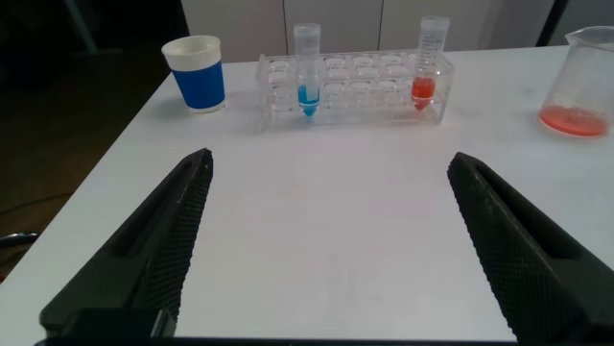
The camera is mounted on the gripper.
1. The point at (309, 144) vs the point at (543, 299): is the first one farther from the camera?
Yes
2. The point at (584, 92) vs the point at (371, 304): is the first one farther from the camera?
Yes
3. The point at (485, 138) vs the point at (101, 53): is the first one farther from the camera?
No
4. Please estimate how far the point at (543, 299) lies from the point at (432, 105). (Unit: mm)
365
